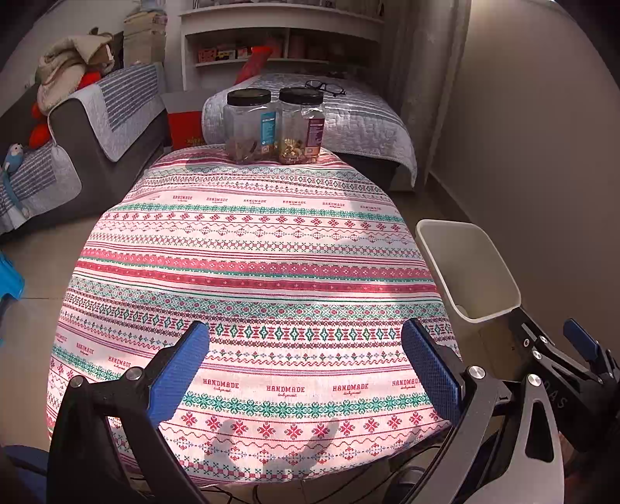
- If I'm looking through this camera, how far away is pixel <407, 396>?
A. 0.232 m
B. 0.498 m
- A
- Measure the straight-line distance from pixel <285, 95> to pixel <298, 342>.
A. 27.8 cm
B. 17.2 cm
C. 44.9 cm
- C
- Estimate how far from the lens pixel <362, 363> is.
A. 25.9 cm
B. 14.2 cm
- A
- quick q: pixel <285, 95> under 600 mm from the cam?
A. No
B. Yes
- B
